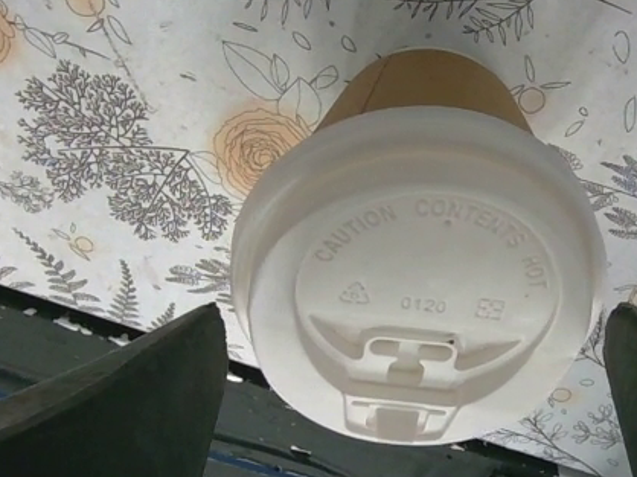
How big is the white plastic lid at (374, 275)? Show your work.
Physical size ≈ 8.2 cm
Endpoints: (233, 275), (604, 275)
Size in the image = 604 - 233 = 371 px
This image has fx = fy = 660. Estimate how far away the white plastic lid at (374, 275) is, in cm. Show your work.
Distance = focal length · physical size / size in the image = 660 · 8.2 / 371 = 14.6 cm
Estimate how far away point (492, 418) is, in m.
0.163
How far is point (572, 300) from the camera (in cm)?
14.4
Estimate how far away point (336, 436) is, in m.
0.330
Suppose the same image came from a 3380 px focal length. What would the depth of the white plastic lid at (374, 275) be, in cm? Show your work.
Distance = focal length · physical size / size in the image = 3380 · 8.2 / 371 = 74.7 cm
